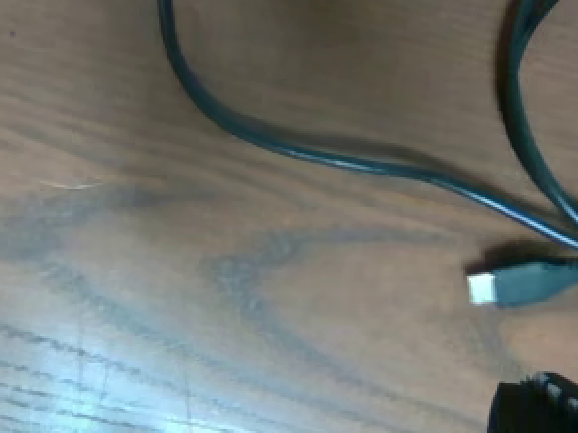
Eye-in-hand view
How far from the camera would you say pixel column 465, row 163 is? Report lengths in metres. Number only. 0.30
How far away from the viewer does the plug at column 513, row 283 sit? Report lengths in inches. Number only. 12
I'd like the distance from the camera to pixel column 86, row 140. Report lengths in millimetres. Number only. 270
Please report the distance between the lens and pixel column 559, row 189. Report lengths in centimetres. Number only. 30
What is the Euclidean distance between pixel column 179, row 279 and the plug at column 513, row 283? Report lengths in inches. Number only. 6
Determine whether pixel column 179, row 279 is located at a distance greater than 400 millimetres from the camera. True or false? False
